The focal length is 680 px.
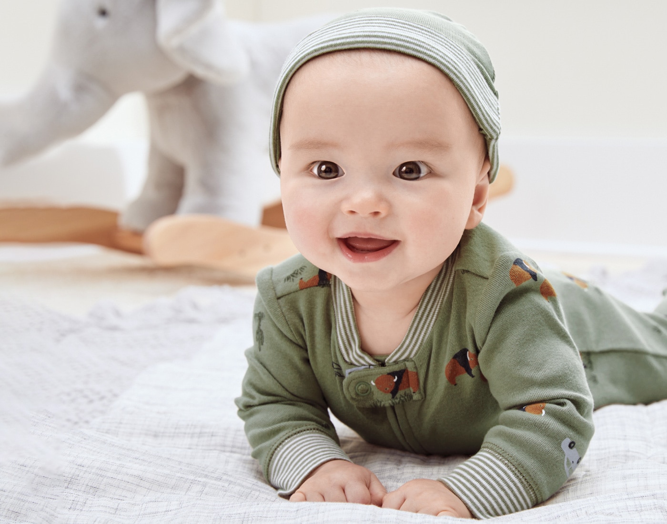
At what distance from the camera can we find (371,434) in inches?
24.3

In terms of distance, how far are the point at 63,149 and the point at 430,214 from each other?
1.75 meters

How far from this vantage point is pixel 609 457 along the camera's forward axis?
557mm

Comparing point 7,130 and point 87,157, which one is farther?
point 87,157

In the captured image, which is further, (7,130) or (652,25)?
(652,25)

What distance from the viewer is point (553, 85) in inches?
78.5

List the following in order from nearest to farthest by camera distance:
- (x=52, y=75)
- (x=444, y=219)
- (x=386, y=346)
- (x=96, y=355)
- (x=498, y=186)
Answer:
(x=444, y=219) → (x=386, y=346) → (x=96, y=355) → (x=52, y=75) → (x=498, y=186)

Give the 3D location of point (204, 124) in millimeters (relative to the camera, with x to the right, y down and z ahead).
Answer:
(-269, -286, 1421)

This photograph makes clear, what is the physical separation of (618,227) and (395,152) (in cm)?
163

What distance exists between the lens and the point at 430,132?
18.3 inches

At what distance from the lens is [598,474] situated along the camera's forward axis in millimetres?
519

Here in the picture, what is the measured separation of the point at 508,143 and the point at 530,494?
1.64 meters

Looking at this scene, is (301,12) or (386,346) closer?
(386,346)

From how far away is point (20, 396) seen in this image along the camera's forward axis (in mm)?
660

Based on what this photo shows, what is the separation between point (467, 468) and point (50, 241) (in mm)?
1315

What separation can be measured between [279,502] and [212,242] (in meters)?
0.97

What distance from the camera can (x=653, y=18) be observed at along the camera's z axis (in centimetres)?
186

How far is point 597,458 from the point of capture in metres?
0.56

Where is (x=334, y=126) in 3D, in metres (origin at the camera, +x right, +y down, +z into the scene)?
(0.00, -0.09, 0.47)

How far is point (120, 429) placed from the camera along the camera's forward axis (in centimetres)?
64

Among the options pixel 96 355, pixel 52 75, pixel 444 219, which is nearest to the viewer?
pixel 444 219

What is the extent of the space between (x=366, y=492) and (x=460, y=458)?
0.14 meters

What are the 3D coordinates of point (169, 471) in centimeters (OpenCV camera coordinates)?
(-12, 16, 51)
